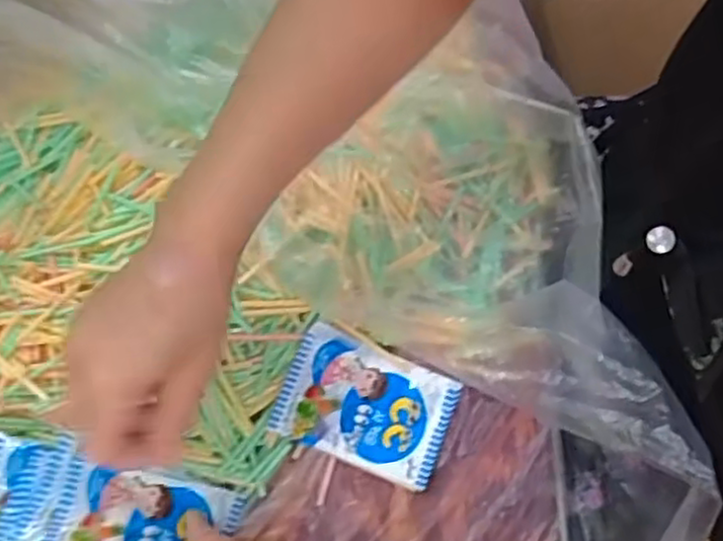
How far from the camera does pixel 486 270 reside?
0.458 meters

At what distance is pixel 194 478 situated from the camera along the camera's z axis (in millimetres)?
436

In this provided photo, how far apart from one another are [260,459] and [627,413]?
0.720ft

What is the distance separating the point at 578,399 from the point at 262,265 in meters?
0.212

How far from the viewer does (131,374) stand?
1.072 feet

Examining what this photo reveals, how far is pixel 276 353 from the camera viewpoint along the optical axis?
1.538 feet

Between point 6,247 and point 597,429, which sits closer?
point 597,429

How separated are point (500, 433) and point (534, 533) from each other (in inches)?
2.41

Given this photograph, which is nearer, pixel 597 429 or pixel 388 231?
pixel 597 429

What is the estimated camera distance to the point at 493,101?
45.7 centimetres

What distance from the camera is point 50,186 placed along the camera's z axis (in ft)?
1.643

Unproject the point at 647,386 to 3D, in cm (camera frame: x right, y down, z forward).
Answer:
(14.2, 5.8, 35.5)

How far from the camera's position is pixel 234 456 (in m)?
0.442

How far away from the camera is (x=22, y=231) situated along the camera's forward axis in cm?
48.7

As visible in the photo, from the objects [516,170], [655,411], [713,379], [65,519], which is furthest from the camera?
[516,170]

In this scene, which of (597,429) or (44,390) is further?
(44,390)

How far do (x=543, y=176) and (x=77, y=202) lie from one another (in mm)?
321

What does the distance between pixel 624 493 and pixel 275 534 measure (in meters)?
0.221

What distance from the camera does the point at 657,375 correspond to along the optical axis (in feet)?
1.170

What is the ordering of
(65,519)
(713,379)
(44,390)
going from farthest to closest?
(44,390)
(65,519)
(713,379)

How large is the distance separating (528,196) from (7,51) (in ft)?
1.116

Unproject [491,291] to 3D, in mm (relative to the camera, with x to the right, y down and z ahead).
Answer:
(83, 14, 458)

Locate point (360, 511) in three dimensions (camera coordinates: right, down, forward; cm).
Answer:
(-0.1, 14.8, 43.6)
